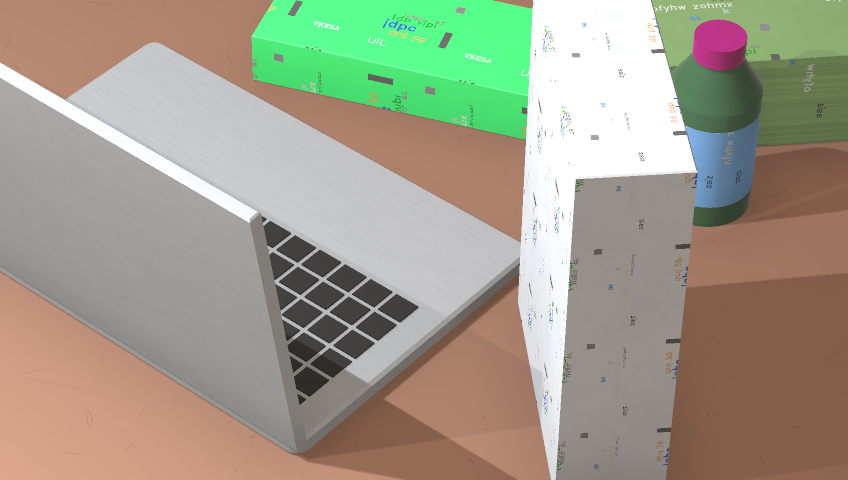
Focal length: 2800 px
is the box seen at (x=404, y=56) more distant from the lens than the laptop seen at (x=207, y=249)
Yes.
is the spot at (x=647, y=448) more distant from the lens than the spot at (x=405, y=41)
No.
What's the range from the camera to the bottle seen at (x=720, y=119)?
5.2 feet.
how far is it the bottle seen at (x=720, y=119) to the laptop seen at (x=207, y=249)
1.1 feet.
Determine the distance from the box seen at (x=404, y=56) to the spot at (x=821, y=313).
1.0 feet.
